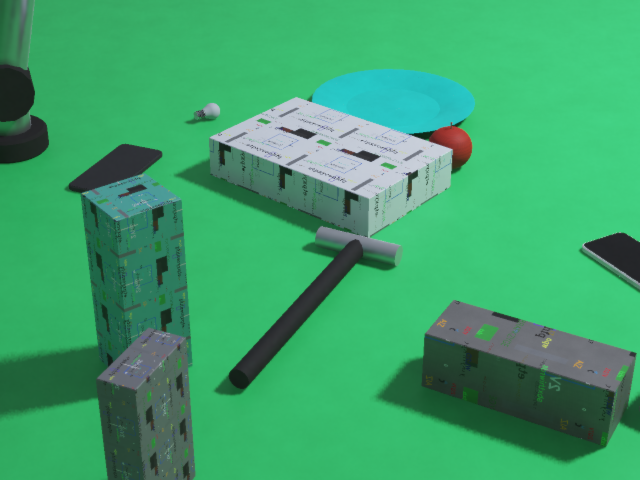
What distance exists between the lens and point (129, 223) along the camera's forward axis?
3.755ft

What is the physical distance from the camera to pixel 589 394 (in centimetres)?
114.1

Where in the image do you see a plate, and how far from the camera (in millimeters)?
(398, 99), 1903 millimeters

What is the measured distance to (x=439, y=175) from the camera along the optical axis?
1609 millimetres

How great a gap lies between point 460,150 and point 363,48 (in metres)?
0.522

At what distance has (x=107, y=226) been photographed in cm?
115.3

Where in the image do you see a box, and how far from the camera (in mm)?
[331, 165], 1569 mm

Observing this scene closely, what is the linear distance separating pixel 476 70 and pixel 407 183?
0.545 metres

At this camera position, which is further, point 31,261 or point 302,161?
point 302,161

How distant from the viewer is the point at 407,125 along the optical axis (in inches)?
71.46

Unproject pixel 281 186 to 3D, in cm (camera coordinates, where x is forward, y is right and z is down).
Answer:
(158.7, -5.2, -7.3)

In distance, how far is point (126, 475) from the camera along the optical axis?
40.54 inches

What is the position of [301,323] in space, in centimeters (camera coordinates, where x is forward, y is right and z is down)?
(132.7, -2.1, 9.5)

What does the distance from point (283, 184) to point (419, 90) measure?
0.445 meters

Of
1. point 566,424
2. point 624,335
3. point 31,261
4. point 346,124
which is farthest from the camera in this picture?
point 346,124

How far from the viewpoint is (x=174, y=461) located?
1072mm

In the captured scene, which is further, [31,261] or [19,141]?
[19,141]

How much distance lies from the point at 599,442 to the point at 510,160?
64.2 cm

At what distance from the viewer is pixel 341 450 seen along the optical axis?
1.156m
